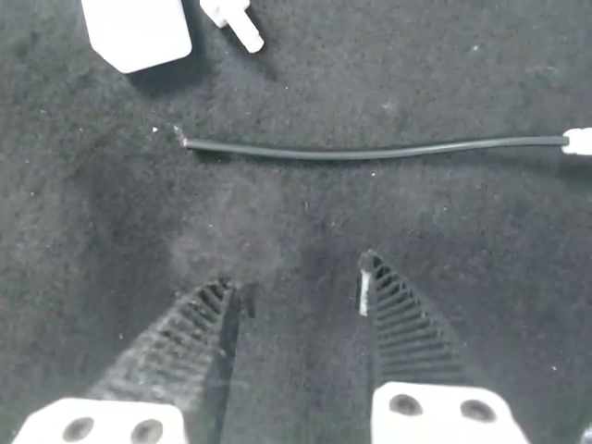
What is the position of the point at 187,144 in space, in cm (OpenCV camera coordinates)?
(-3.9, -2.7, 15.8)

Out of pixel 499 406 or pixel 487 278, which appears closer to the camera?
pixel 499 406

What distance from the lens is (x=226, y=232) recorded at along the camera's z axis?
0.159 m

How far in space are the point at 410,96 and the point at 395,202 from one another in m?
0.039

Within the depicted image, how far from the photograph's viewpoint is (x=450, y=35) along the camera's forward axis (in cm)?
15.3

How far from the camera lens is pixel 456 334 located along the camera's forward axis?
94 millimetres

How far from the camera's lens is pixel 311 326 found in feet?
0.516

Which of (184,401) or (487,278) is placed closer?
(184,401)

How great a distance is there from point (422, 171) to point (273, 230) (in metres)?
0.059

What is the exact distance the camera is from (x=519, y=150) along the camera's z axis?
15.2cm

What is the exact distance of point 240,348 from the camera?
15.9 cm

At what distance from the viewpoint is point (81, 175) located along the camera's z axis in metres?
0.162

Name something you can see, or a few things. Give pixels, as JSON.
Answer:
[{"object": "loose black cord", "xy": [370, 151]}]

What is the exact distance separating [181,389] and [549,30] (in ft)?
0.545

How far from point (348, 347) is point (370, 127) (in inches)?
3.23

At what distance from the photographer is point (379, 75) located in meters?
0.155

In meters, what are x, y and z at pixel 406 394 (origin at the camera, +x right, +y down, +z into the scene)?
(0.021, 0.032, 0.076)
